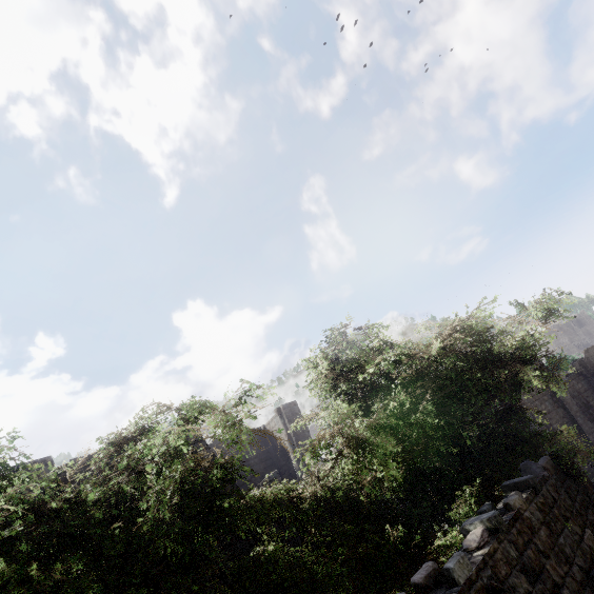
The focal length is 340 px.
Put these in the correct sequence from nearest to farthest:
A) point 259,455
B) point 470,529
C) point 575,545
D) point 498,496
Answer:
point 470,529 < point 575,545 < point 498,496 < point 259,455

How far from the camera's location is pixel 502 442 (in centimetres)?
1124

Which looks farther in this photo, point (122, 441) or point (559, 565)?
point (122, 441)

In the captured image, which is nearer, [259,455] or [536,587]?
[536,587]

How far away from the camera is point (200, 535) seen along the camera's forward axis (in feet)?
23.4

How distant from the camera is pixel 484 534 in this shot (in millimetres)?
6536

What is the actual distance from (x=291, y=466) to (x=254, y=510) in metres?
18.3

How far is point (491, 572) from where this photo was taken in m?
5.91

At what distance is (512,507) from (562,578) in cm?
140

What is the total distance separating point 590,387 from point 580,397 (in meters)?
2.01

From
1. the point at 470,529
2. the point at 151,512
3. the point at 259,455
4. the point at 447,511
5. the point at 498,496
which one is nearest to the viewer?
the point at 151,512

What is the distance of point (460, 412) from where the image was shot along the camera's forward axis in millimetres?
10562

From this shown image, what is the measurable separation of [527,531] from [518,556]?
2.84 feet

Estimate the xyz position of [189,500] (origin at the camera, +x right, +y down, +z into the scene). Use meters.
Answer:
(-2.14, 4.05, 6.89)

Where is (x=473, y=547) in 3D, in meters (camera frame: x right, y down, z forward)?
(3.33, 4.70, 6.38)

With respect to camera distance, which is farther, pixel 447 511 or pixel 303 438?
pixel 303 438

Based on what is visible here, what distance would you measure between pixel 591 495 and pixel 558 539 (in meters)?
3.39

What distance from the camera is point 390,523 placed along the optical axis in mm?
11645

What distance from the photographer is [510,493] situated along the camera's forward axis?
28.5 ft

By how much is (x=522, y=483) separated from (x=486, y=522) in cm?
255

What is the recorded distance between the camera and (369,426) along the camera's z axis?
29.7ft

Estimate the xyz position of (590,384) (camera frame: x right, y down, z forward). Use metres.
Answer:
(30.42, 9.06, 34.28)

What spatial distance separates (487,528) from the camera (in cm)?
677
